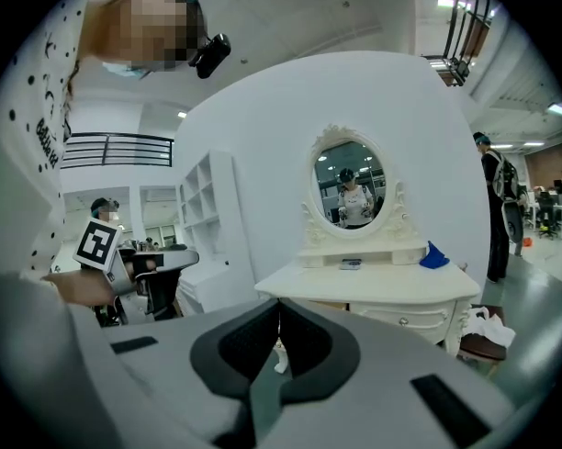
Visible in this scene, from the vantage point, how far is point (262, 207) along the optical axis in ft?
3.963

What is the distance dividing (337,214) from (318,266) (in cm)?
35.2

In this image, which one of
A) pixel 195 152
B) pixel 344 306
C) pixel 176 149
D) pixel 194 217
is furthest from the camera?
pixel 176 149

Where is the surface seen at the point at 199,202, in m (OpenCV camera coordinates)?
(-1.019, -0.282, 1.585)

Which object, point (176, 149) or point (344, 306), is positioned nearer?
point (344, 306)

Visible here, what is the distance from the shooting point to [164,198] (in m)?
3.098

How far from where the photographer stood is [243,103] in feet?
3.929

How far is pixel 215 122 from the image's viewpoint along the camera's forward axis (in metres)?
1.530

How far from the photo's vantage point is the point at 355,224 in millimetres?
797

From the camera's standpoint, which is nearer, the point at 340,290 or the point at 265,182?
the point at 340,290

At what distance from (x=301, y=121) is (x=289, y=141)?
0.176 m

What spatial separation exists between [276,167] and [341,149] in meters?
0.502

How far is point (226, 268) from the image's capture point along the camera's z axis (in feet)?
3.975

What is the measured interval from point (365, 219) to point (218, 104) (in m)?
2.253

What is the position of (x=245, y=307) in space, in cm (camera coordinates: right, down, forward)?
(-2.4, 5.7, 8.5)

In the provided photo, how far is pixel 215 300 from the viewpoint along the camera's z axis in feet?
3.305

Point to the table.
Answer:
(376, 284)

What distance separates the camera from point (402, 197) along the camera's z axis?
0.610m
